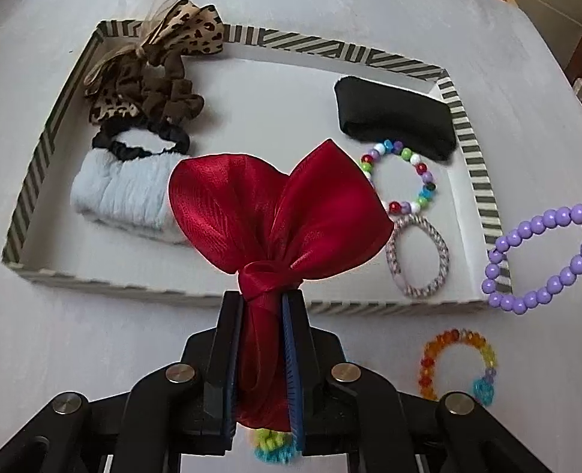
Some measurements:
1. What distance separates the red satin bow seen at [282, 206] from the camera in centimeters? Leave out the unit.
12.6
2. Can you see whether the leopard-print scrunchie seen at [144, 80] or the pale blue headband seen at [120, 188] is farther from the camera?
leopard-print scrunchie
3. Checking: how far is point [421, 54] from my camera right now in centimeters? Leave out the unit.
35.3
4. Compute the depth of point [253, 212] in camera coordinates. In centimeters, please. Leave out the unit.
12.3
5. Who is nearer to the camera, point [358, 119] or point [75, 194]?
point [75, 194]
